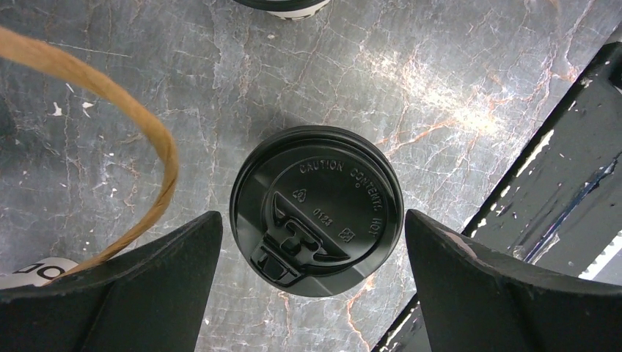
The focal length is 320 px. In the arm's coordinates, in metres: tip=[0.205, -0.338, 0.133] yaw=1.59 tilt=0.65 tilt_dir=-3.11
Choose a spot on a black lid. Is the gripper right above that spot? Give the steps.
Black lid: at (316, 210)
Going straight down, the gripper lands at: (312, 214)
Offset right in the image ≈ 0.002 m
Offset up in the image ≈ 0.002 m
Image right, in the arm's axes = (cos(yaw), sin(yaw)) = (cos(1.59), sin(1.59)) = (-0.019, 1.000)
Image up, in the arm's axes = (-sin(yaw), cos(yaw)) = (-1.000, -0.019)
Move = offset right * image right + offset up * image up = 0.002 * (-0.019, 1.000) + 0.002 * (-1.000, -0.019) = (-0.002, 0.002) m
Target = tip + move = (0.205, -0.338) + (-0.002, 0.002) = (0.203, -0.336) m
Length of the move = sqrt((-0.002)^2 + 0.002^2) = 0.003 m
Lined up (within 0.02 m)? 0.003 < 0.02, so yes
